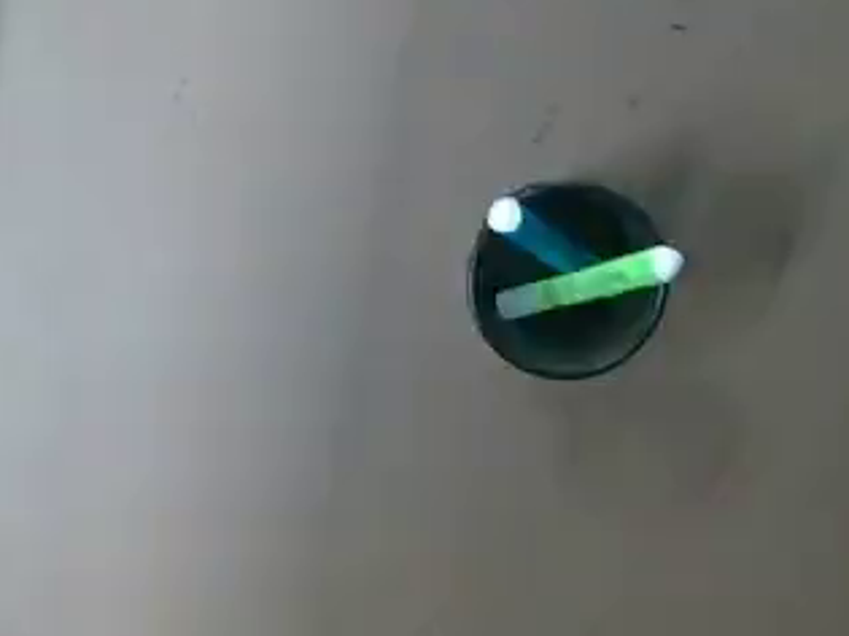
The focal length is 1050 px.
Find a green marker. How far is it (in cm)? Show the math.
Position in the image: (642, 270)
Endpoints: (497, 312), (684, 259)
Size in pixels = sqrt((684 - 497)^2 + (312 - 259)^2) = 194 px
Physical size ≈ 8.5 cm
Depth = focal length * physical size / size in pixels = 1050 * 8.5 / 194 = 46.0 cm
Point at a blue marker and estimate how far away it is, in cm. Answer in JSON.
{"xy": [510, 219], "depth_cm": 44.9}
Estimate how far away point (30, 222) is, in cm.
58.5
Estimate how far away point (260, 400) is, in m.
0.596
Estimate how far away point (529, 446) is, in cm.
58.8
